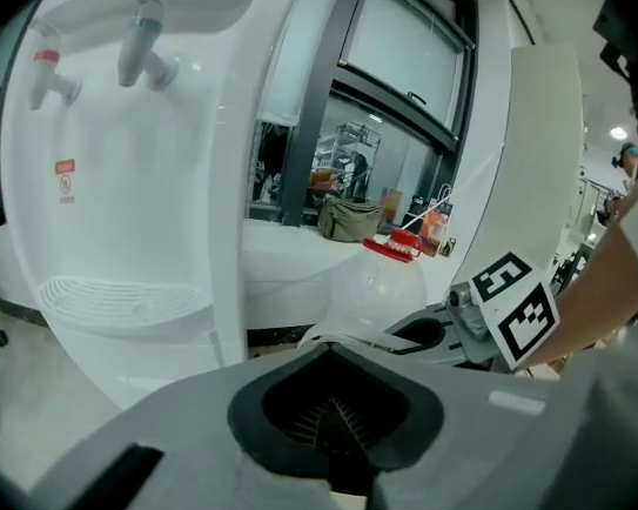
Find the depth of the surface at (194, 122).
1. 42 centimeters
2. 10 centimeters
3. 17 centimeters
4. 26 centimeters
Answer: 2.
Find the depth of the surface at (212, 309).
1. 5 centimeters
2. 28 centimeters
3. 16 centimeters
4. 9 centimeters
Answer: 3.
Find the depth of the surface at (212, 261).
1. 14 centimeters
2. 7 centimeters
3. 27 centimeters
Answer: 1.
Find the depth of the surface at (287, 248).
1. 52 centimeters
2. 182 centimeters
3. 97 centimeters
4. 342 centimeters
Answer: 1.
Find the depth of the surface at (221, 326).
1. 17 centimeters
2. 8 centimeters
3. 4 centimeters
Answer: 1.
